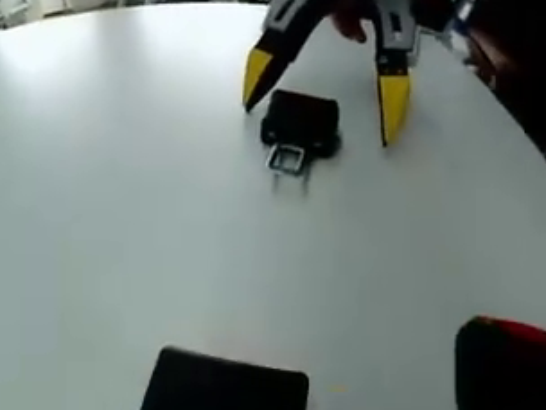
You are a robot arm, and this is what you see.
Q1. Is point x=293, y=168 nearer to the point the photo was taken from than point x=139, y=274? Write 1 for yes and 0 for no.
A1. 0

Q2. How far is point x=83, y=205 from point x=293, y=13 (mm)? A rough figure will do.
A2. Roughly 205 mm in a straight line.

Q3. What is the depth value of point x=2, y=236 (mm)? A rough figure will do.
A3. It's 180 mm away.

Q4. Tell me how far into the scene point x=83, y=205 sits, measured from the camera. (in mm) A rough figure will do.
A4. Its depth is about 203 mm.

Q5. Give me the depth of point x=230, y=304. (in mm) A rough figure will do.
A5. Looks like 164 mm.

